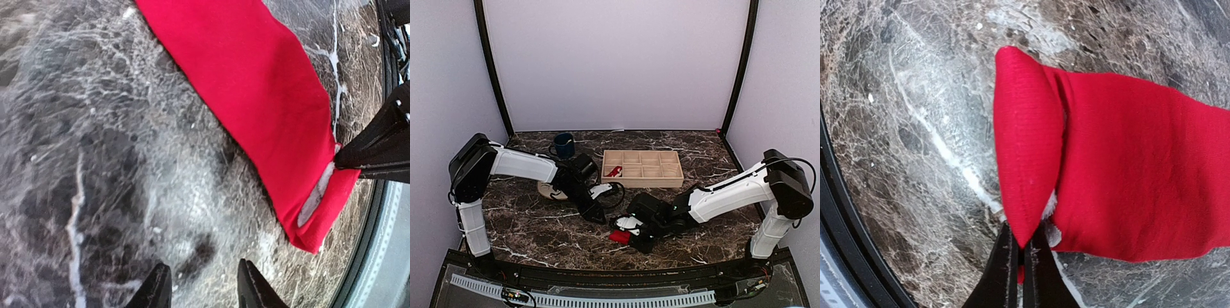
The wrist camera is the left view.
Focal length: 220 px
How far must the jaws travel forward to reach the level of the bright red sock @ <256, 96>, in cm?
Estimated 5.3cm.
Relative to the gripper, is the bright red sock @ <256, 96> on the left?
No
